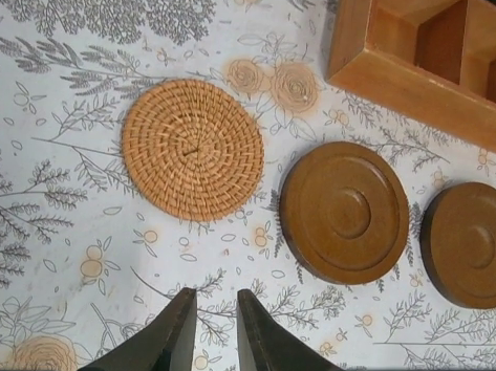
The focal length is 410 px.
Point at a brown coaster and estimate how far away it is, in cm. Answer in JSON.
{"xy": [344, 205], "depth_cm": 31.0}
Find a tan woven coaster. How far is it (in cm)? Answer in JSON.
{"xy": [193, 150], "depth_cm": 27.5}
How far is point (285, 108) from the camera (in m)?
0.31
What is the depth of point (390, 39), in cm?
34.5
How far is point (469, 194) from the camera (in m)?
0.35
